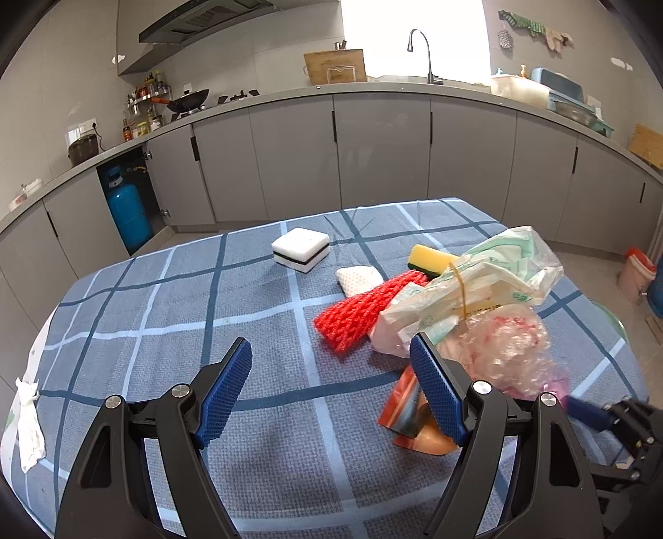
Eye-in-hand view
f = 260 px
Prompt: Determine the 3D coordinates of the yellow sponge in the camera frame, defined as x right, y up, z backward, and express them in millimeters.
Response: [100, 13, -253]

